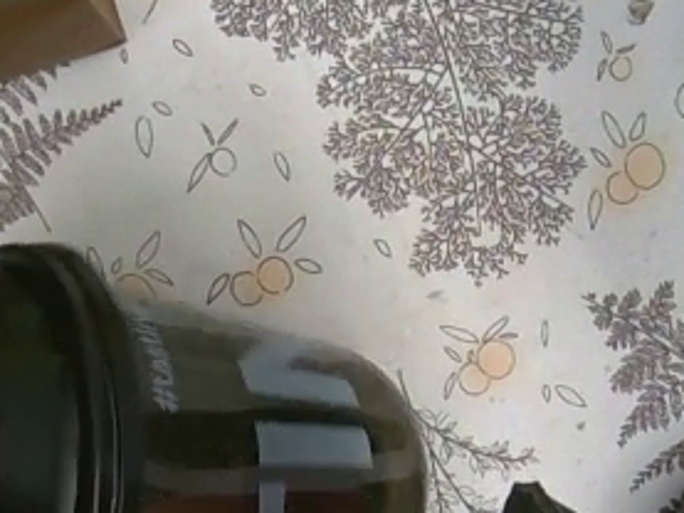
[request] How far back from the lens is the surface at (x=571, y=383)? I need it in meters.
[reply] Estimated at 0.257 m.
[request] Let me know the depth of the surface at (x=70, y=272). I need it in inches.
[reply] About 5.9 in from the camera.
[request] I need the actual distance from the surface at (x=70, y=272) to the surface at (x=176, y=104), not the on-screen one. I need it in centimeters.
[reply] Roughly 10.7 cm in a straight line.
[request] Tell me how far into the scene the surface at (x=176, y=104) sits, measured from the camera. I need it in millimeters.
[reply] 249 mm, roughly.
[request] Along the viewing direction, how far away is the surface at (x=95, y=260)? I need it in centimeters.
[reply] Close to 24.9 cm.
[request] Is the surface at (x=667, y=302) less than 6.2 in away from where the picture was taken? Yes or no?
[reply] no
